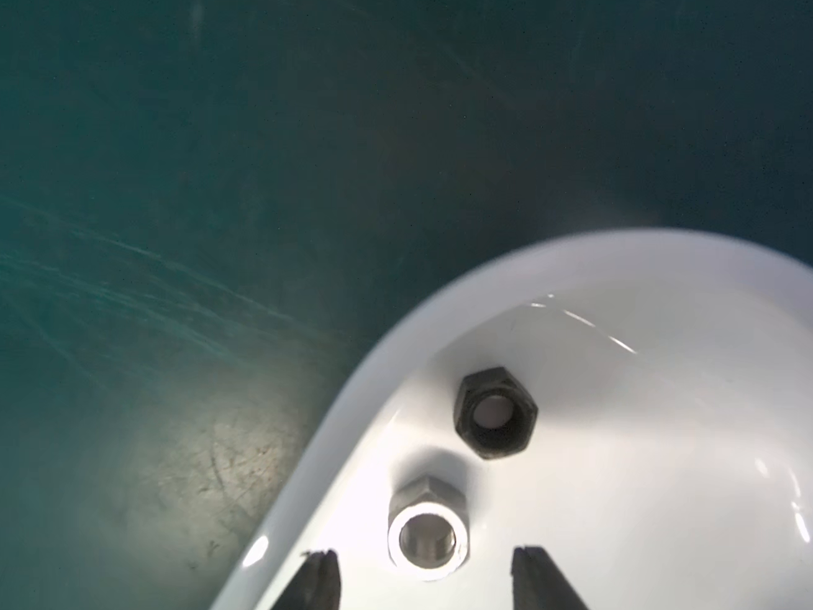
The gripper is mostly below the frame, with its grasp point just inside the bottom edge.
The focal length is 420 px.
Is the gap between the fingertips and the black nut located at (497, 414) smaller than 10 cm?
[A] No
[B] Yes
B

How far is the silver nut located at (426, 537) beyond where the jaws currently end, along the gripper axis?
[A] 2.6 cm
[B] 5.1 cm
A

Would the tool's pointing direction hit within 2.6 cm of the silver nut located at (426, 537)?
[A] No
[B] Yes
B

